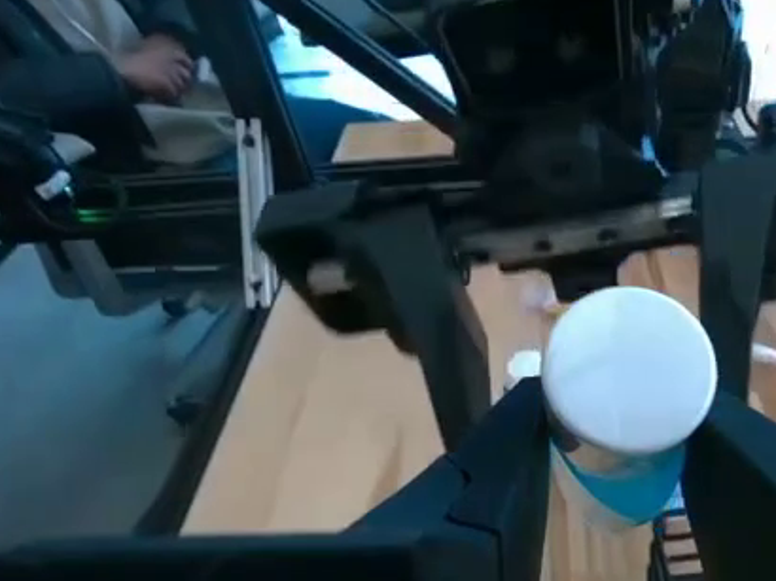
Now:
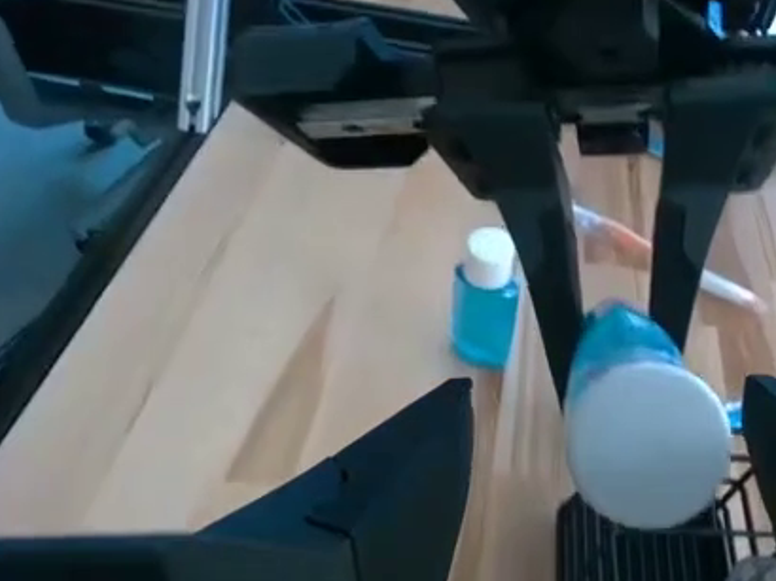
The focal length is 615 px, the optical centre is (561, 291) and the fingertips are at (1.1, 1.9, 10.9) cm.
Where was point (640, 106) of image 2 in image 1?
[599, 228]
